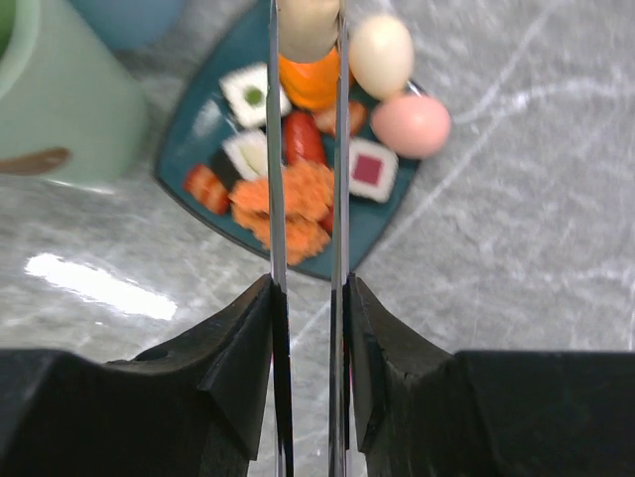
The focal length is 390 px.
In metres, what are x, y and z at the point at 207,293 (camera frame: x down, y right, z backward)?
(0.046, -0.093, -0.311)

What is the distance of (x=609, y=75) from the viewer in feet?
1.233

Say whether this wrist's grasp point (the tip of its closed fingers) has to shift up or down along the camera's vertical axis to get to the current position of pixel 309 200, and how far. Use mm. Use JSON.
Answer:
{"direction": "up", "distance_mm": 42}

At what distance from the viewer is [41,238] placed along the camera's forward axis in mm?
289

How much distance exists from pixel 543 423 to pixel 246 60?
31.3 cm

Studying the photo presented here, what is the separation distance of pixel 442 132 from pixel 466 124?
79 millimetres

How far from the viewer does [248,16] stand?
0.959 feet

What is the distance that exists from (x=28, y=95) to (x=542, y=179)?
0.386 m

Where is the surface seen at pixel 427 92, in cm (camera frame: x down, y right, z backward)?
(-12.6, 9.0, -34.2)

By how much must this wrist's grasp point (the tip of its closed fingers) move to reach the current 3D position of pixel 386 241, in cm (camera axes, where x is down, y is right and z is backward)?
(-1.4, 5.8, -18.8)

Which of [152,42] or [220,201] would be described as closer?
[220,201]

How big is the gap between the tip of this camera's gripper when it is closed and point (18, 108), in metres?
0.143

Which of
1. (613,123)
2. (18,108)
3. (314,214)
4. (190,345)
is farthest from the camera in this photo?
(613,123)

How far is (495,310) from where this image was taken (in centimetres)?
35.7

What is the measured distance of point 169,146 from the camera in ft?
0.930

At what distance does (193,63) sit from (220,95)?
0.142ft

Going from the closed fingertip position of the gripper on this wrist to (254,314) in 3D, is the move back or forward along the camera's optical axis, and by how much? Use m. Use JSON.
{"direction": "back", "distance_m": 0.042}

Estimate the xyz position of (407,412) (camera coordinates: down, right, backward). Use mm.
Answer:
(24, 11, -52)

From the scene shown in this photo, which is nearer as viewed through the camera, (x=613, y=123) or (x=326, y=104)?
(x=326, y=104)

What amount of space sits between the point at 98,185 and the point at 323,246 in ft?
0.586

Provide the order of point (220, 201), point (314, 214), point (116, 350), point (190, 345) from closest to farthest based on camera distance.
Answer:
1. point (190, 345)
2. point (314, 214)
3. point (220, 201)
4. point (116, 350)

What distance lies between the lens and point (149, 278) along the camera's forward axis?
30.3 centimetres

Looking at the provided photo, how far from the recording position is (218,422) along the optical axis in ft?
0.244

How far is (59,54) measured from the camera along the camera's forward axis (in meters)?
0.170

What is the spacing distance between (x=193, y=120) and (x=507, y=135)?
0.898ft

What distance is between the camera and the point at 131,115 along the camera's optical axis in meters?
0.272

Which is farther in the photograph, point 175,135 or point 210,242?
point 210,242
